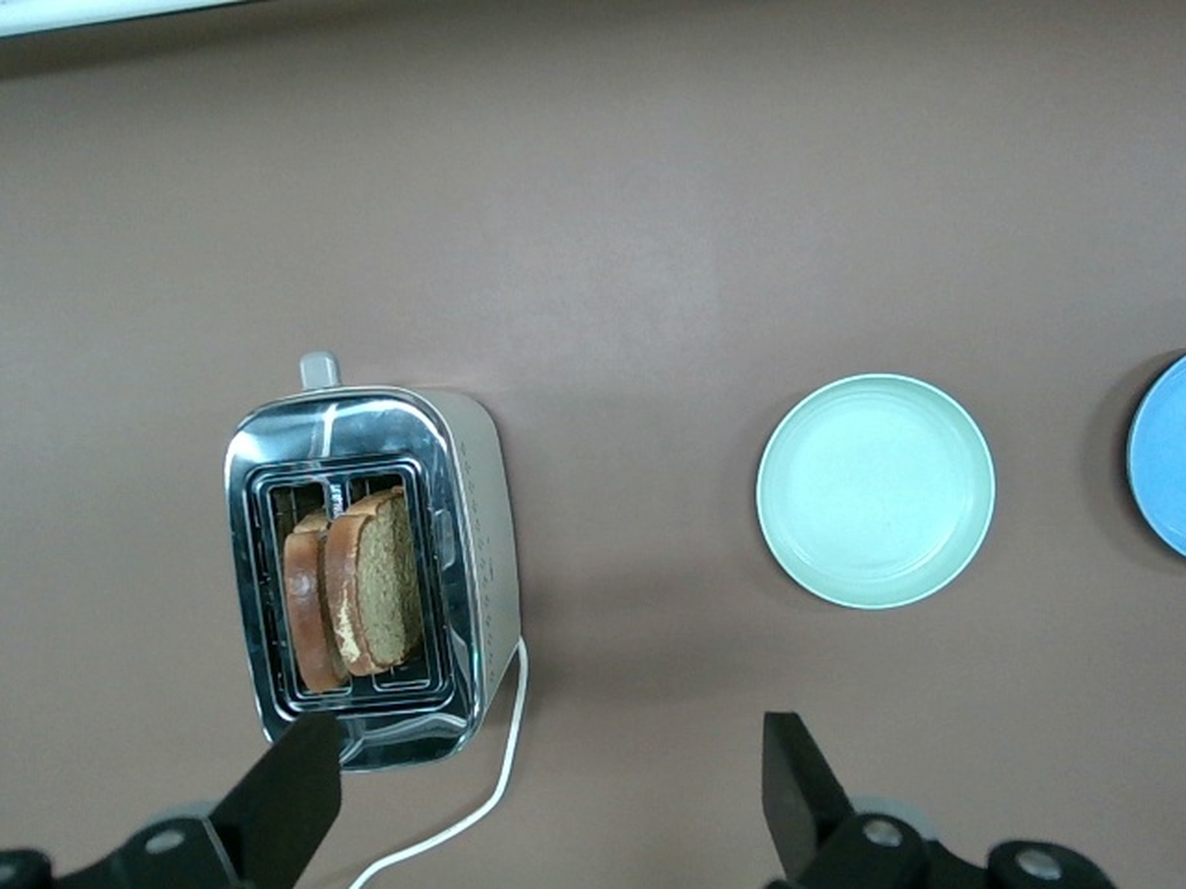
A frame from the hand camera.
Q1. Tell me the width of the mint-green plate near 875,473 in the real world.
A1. 197 millimeters.

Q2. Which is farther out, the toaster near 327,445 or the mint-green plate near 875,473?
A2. The mint-green plate.

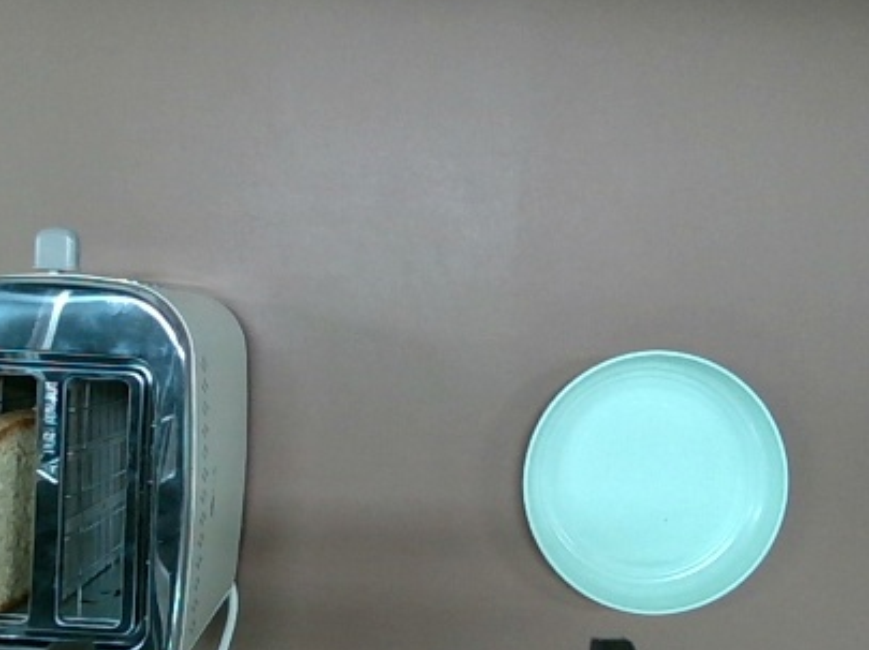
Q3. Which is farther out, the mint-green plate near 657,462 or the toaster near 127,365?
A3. The mint-green plate.

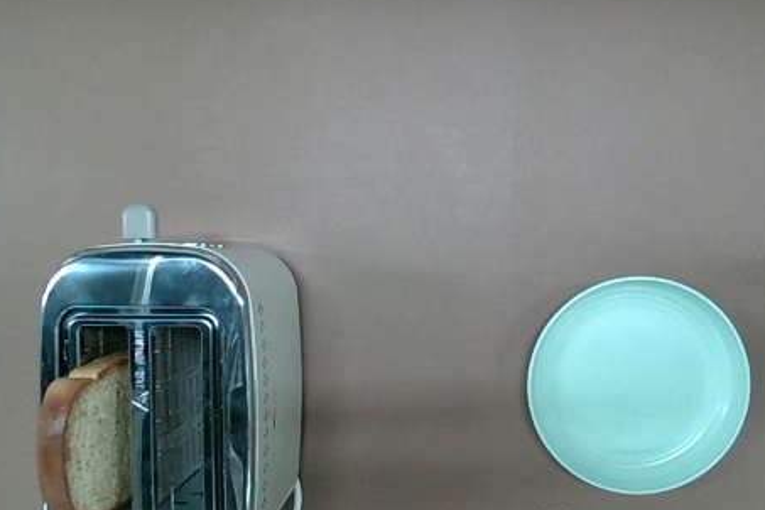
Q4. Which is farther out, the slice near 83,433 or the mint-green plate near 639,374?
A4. The mint-green plate.

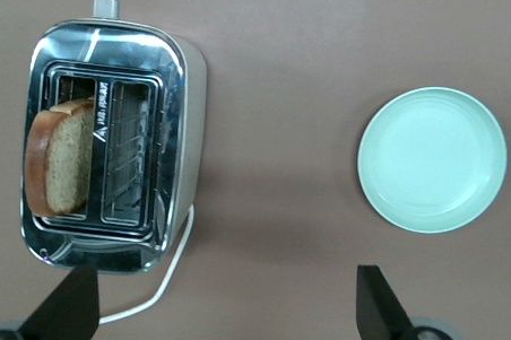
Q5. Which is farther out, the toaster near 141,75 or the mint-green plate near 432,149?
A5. The mint-green plate.

